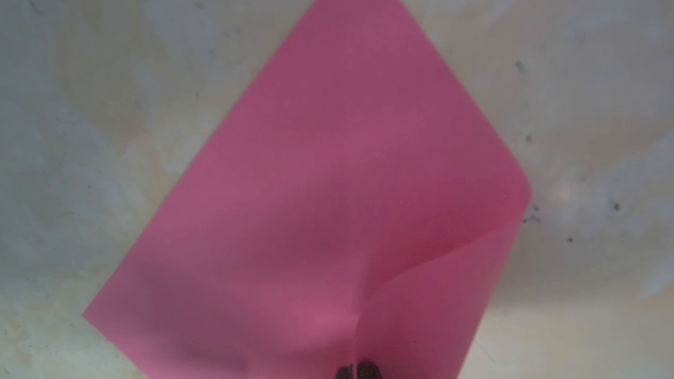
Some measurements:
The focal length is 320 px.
Operator: Test item: indicate whether the paper at (320, 249) is located left or right of the gripper.
Robot: left
Operator: For the tool to point directly at the paper at (320, 249), does it move up or down in the camera picture?
Robot: up
Operator: Is the paper at (320, 249) still farther away than 3 cm along the line the tool tip is pointing?
Robot: no
